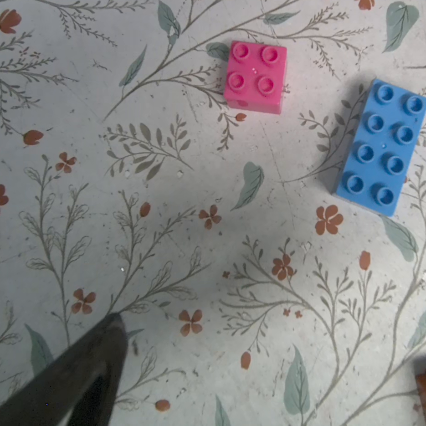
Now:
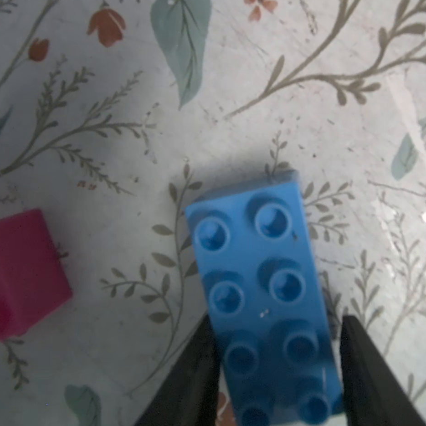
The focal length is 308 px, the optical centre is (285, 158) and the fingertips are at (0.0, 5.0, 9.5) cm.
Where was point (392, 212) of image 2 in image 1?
out of view
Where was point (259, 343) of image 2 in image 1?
[376, 154]
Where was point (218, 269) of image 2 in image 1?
[375, 112]
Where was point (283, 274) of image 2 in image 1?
[406, 128]
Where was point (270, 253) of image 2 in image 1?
[403, 120]
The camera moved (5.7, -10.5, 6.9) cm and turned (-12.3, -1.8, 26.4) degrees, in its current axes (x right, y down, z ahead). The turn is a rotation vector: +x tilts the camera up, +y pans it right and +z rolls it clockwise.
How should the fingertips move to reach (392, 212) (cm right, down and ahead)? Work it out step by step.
Same point in image 1: out of view, so can't triangulate
Estimated depth ≈ 9.8 cm
Right of the camera = (x − centre x) × depth / focal length = (392 − 285) × 9.8 / 308 = 3.4 cm
Down from the camera = (y − centre y) × depth / focal length = (212 − 158) × 9.8 / 308 = 1.7 cm
Offset = (right, down, depth) − fingertips = (3.4, 1.7, 9.8) − (0.0, 5.0, 9.5) = (3.4, -3.3, 0.3) cm
Between the fingers? no
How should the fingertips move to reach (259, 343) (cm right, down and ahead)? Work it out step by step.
Same point in image 1: (376, 154)
Lens distortion: small
With the camera's turn undone = (376, 154) rotated by (12.3, 1.8, -26.4) degrees = (363, 44)
Disparity in y = 44 − 343 = -299 px
Pixels from centre = 44 − 158 = -114 px
Depth = (focal length × move down − pixels from centre × move ahead) / disparity = (308 × (-10.5) − (-114) × 6.9) / (-299) = (-3234 − (-786.6)) / (-299) = -2447.4 / (-299) = 8.2 cm
Right of the camera ≈ -0.7 cm
Down from the camera ≈ 4.6 cm
Offset = (right, down, depth) − fingertips = (-0.7, 4.6, 8.2) − (0.0, 5.0, 9.5) = (-0.7, -0.4, -1.3) cm
Between the fingers? maybe
